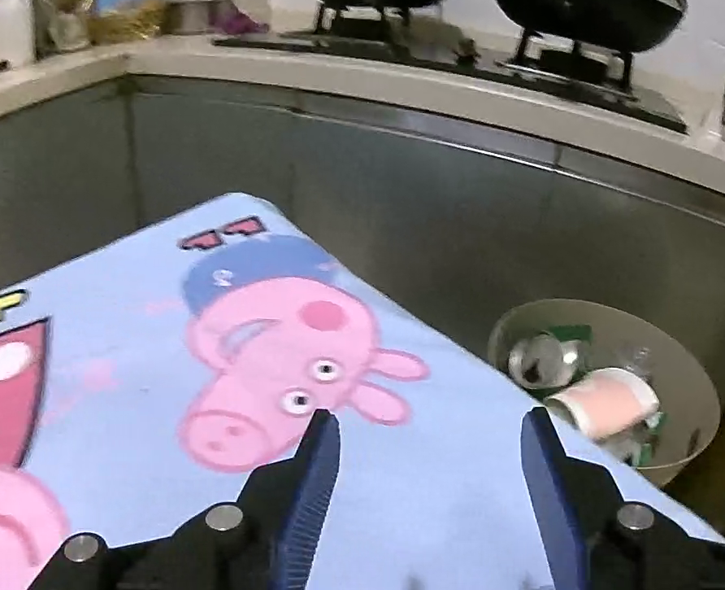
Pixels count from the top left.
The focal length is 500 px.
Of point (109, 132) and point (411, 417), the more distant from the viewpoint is point (109, 132).
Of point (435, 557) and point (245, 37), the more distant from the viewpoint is point (245, 37).
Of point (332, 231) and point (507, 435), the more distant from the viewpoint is point (332, 231).
